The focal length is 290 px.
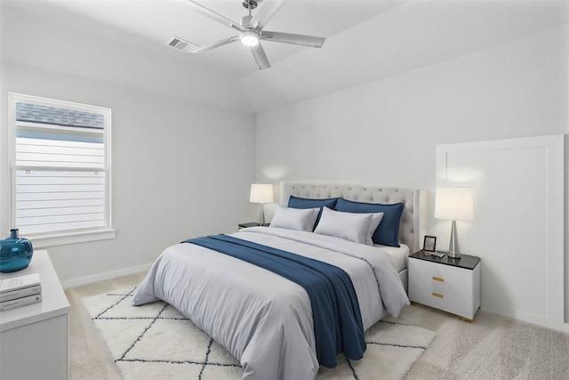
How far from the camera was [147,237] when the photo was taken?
13.2 feet

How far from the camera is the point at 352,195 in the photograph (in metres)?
3.78

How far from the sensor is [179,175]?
4309mm

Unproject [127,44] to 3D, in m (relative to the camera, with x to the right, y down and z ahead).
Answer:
(-1.77, -1.65, 3.27)

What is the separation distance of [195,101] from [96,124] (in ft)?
4.54

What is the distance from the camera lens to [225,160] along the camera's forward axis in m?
4.88

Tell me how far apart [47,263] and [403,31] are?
3.69 metres

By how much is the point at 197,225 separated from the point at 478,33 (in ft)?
13.7

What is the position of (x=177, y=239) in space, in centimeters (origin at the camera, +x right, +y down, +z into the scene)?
(-160, 75, 433)

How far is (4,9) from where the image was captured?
259 centimetres

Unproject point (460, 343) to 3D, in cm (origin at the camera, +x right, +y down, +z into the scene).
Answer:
(135, 117, 222)

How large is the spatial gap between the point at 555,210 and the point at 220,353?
114 inches

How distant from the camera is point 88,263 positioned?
3.52 meters

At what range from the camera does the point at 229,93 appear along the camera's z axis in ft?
15.0

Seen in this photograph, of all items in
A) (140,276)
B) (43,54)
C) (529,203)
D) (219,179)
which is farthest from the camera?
(219,179)

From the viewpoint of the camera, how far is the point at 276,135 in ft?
16.2

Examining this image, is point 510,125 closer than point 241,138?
Yes

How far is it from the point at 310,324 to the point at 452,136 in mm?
2429

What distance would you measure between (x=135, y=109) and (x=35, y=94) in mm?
1012

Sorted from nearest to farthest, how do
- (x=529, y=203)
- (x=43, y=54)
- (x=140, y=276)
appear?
(x=529, y=203)
(x=43, y=54)
(x=140, y=276)

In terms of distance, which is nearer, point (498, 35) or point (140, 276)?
point (498, 35)

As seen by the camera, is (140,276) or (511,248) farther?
(140,276)

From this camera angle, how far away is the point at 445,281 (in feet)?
8.70
